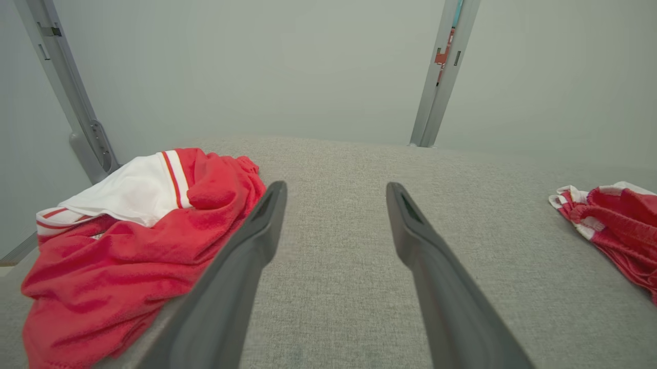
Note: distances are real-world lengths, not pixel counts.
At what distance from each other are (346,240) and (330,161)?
15.1cm

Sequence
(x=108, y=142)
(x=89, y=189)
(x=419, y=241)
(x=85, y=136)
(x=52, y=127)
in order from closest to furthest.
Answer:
1. (x=419, y=241)
2. (x=89, y=189)
3. (x=52, y=127)
4. (x=85, y=136)
5. (x=108, y=142)

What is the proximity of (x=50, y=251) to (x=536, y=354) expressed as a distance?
34.8cm

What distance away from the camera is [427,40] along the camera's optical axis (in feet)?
1.954

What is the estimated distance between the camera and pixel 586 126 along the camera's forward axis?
0.685 meters

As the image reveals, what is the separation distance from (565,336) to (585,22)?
0.754 m

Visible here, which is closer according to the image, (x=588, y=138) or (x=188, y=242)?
(x=188, y=242)

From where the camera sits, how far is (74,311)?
14.7 cm

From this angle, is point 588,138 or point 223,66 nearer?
point 223,66

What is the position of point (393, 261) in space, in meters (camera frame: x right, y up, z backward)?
(0.057, -0.073, -0.217)

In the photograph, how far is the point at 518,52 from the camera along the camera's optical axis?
1.959 feet

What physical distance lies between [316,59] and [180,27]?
343mm

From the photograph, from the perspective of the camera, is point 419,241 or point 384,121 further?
point 384,121

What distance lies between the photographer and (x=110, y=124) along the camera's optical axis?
750mm

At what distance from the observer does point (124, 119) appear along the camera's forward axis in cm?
73.9

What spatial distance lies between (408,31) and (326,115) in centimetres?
28.7

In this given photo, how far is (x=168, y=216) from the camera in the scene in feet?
0.674

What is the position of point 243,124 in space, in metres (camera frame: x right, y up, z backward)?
(-0.248, 0.156, -0.733)

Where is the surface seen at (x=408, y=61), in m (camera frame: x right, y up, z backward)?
(0.200, 0.291, -0.622)

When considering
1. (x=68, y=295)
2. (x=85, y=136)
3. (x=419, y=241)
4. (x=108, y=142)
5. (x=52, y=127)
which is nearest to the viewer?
(x=419, y=241)

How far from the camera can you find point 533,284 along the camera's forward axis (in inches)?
8.05

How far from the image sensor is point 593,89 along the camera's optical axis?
2.068 feet

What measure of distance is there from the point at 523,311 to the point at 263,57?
0.683 meters
